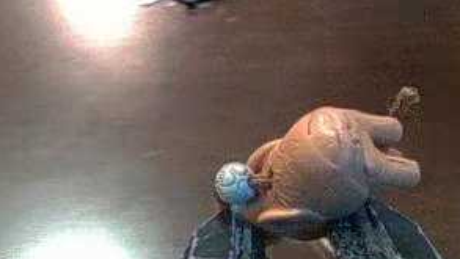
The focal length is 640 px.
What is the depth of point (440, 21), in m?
0.36
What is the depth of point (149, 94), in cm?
31.5
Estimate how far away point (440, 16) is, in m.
0.36
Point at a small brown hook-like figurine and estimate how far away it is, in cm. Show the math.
Pixel: (311, 178)
Edges: (241, 214), (401, 127)
Size in the image = √((401 − 241)² + (214 − 127)²) = 182 px
True size ≈ 2.7 cm
Depth = focal length × true size ÷ size in the image = 640 × 2.7 ÷ 182 = 9.5 cm
